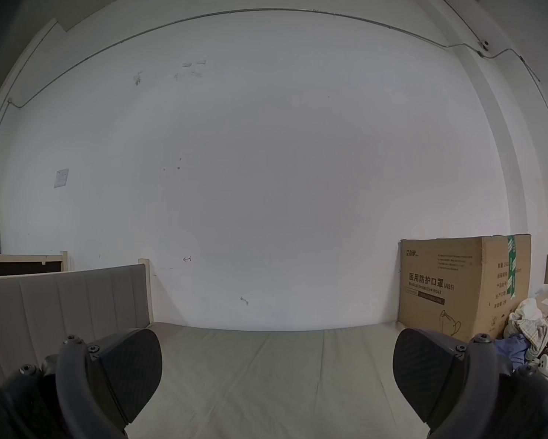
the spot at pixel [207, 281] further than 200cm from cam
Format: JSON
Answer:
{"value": false}
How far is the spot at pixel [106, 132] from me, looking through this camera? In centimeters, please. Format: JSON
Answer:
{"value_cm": 123.8}
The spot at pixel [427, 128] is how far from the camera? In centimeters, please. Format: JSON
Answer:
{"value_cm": 120.7}
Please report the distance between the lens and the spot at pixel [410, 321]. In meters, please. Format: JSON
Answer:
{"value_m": 0.908}
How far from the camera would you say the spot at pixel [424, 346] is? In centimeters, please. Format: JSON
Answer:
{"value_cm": 6.0}
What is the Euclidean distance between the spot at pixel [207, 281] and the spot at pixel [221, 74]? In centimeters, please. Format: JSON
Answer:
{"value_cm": 140.3}
